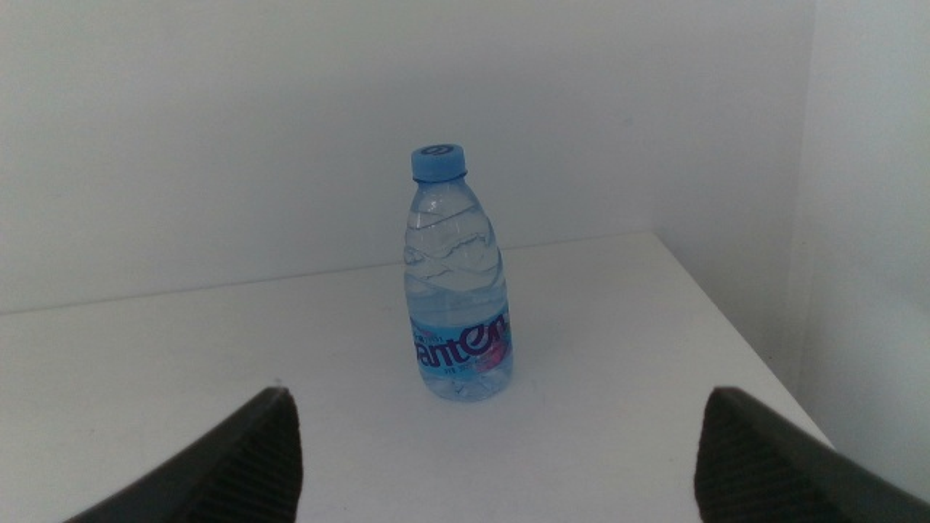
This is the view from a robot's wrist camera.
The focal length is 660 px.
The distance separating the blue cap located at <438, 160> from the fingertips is 27.2cm.
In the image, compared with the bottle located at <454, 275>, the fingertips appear lower.
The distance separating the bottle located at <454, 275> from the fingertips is 27.7cm.
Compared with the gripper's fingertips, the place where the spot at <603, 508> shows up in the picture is lower.
